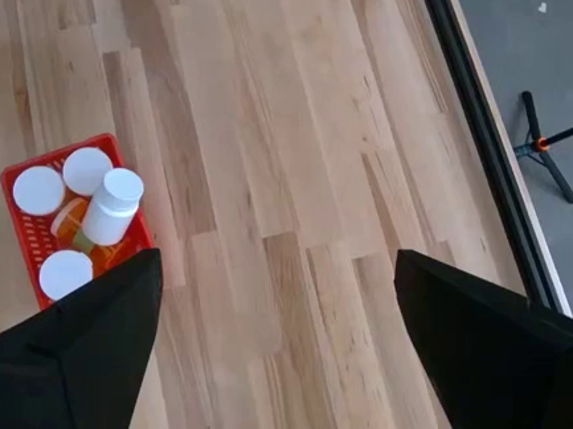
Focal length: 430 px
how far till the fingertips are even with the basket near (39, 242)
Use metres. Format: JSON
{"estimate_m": 0.263}
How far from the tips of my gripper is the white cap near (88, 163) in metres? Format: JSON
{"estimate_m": 0.332}
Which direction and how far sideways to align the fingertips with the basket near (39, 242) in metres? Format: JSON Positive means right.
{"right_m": -0.203}
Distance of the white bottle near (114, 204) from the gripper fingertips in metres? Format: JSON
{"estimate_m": 0.289}
